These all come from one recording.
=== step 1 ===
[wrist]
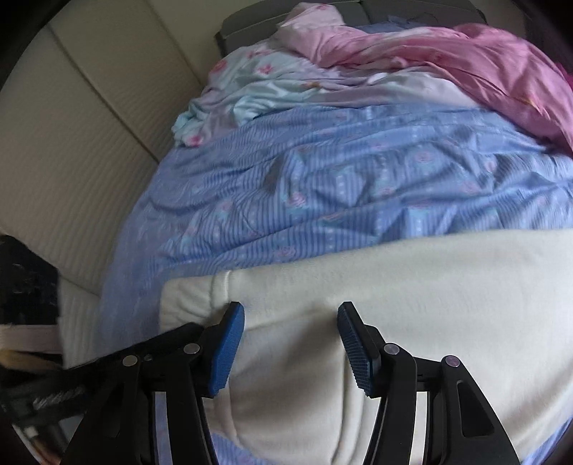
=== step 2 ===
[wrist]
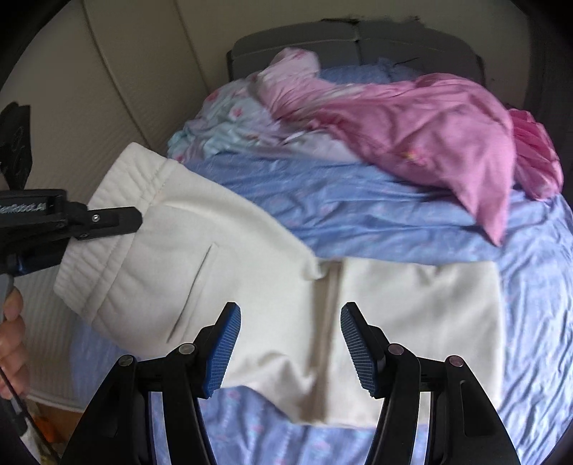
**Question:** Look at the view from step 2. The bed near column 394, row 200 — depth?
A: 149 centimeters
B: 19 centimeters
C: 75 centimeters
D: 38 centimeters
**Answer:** D

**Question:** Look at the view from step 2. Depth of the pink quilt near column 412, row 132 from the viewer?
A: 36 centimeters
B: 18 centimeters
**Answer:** A

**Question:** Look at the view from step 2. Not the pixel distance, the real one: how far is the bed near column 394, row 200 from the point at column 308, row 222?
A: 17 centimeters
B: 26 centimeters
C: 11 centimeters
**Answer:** A

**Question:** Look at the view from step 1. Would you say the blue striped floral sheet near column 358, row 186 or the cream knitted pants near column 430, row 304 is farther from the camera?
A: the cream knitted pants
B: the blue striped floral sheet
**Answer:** B

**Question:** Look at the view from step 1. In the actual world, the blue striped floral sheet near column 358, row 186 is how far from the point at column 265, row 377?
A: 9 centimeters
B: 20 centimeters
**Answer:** B

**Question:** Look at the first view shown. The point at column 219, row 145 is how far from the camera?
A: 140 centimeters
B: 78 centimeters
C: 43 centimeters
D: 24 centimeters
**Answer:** C

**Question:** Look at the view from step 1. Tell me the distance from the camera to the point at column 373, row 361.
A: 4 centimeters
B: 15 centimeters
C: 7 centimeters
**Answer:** C

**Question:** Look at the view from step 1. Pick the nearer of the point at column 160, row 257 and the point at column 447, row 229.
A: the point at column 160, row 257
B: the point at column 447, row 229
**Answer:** B

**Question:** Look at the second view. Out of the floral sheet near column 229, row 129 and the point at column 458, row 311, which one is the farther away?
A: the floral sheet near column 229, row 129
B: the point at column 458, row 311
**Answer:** A

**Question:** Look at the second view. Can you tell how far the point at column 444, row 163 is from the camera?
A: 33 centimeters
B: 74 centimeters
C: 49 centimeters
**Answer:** A

